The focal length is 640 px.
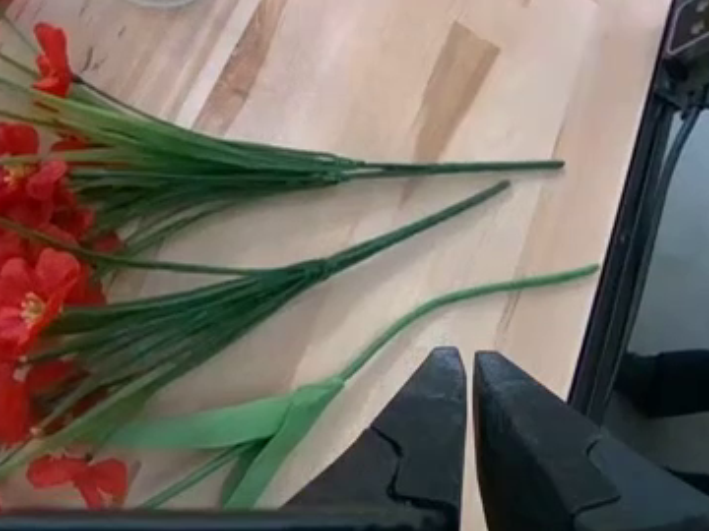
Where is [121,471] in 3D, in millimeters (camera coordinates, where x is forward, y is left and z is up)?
(245, 86, -77)

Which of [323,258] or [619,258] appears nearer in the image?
[323,258]

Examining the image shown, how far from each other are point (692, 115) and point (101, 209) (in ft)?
1.076

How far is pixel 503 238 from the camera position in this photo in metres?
0.336

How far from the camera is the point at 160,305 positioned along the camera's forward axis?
25.7 centimetres

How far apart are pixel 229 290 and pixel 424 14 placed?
0.190 meters

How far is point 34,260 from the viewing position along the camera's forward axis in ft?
0.789

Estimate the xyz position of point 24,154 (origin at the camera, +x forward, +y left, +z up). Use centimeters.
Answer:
(24.1, 11.8, 4.0)

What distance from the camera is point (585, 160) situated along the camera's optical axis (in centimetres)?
36.4

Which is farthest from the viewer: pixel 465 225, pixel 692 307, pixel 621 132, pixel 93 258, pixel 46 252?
pixel 692 307

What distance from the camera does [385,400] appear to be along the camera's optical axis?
0.981 ft

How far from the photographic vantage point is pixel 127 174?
0.265 meters

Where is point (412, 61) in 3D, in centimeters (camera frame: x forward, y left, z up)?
(34.1, -3.2, 10.9)

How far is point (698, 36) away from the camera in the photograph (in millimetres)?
361

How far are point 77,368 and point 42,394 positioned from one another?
1.4cm

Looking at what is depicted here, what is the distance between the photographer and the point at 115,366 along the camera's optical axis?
249mm

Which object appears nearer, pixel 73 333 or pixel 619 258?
pixel 73 333

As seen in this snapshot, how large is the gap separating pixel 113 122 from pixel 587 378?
0.854 ft

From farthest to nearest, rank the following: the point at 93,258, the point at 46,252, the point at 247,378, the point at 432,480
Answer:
the point at 247,378 → the point at 93,258 → the point at 46,252 → the point at 432,480

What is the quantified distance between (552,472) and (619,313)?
313 mm

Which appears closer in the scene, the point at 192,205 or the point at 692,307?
the point at 192,205

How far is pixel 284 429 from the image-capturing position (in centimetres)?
26.9
